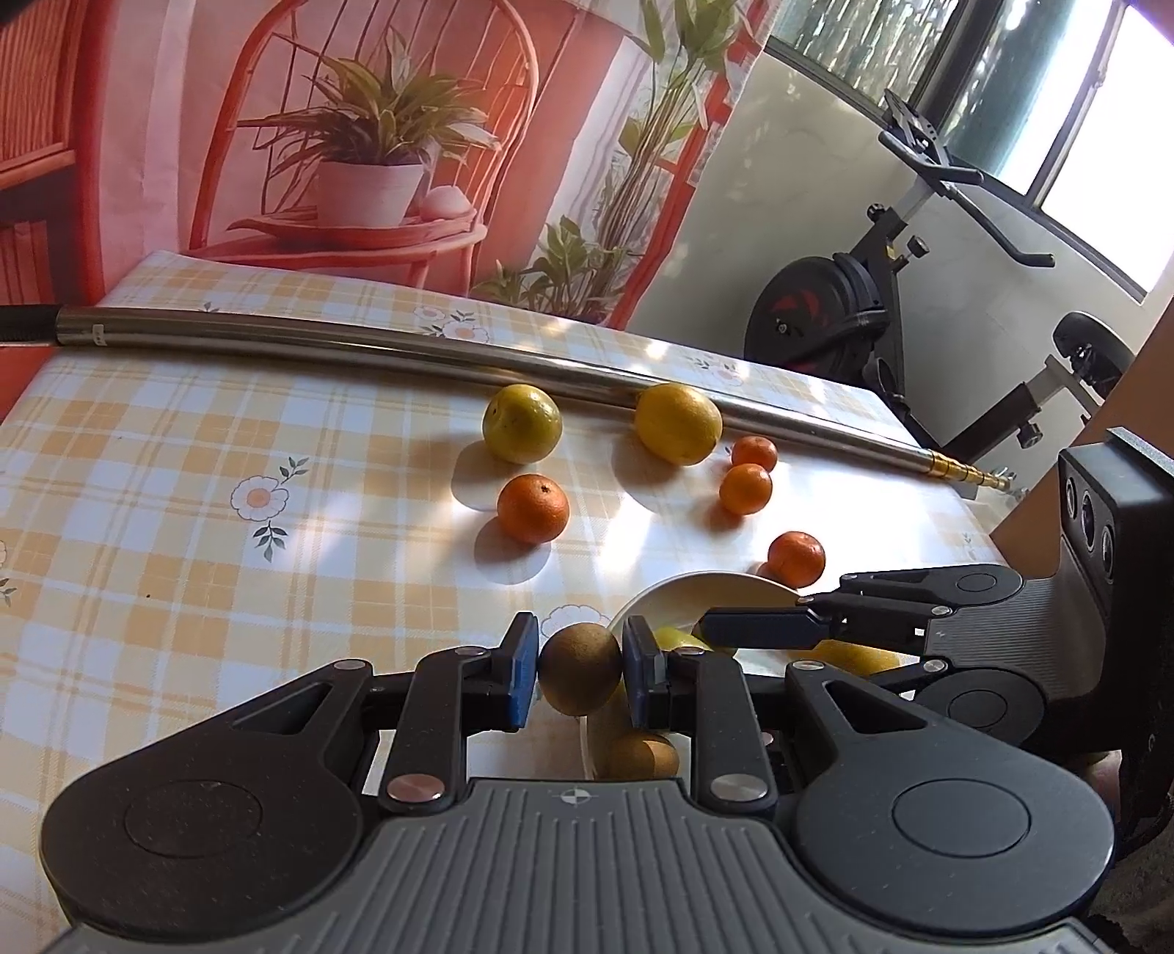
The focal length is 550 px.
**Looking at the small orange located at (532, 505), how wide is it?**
37 millimeters

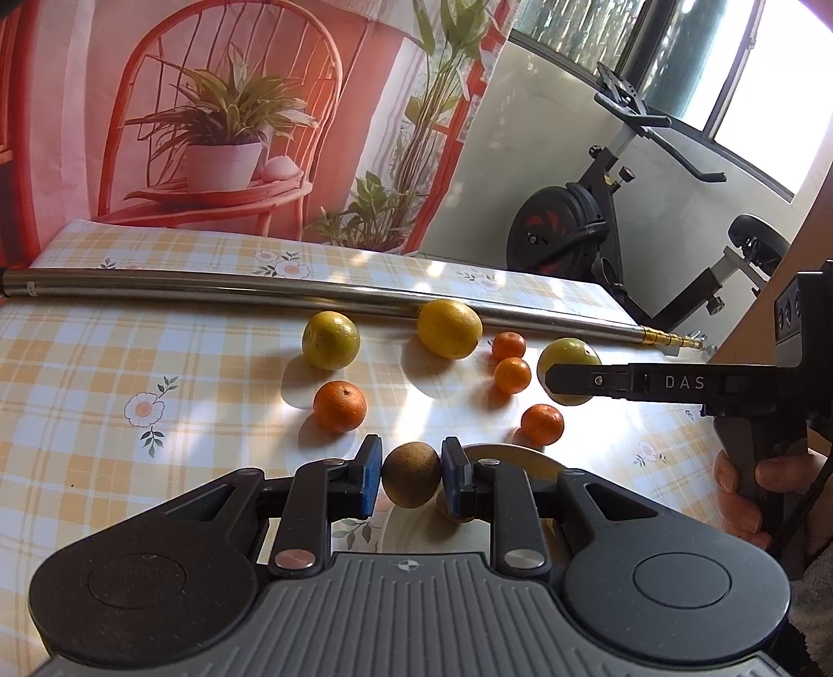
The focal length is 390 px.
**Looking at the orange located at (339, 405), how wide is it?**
38 millimeters

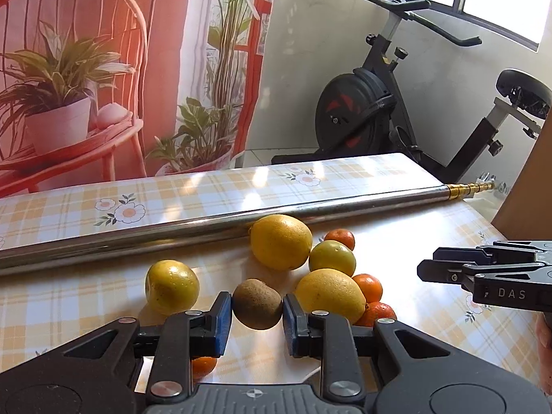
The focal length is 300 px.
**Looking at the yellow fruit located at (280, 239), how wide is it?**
59 millimeters

